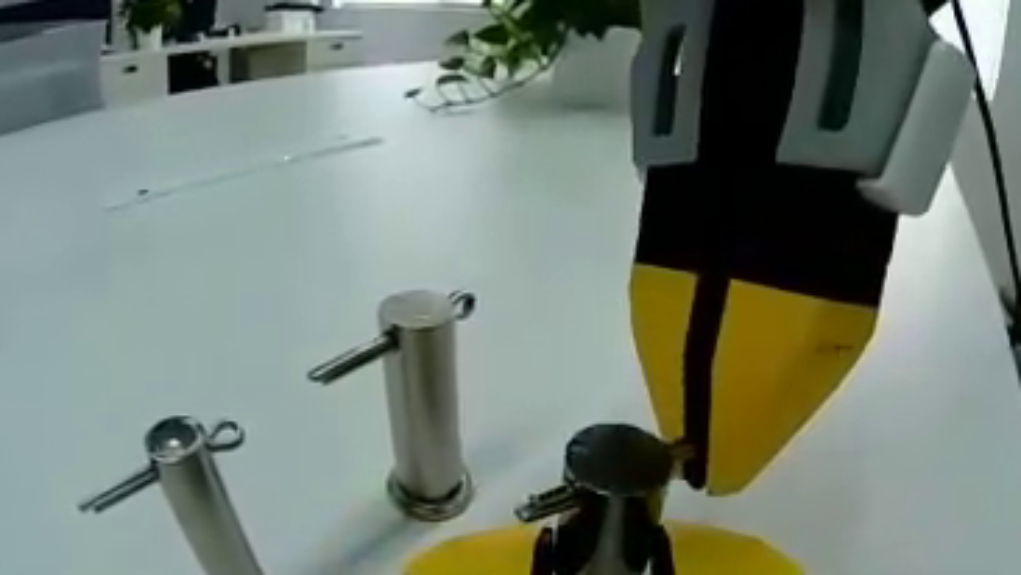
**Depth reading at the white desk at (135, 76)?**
204.2 centimetres.

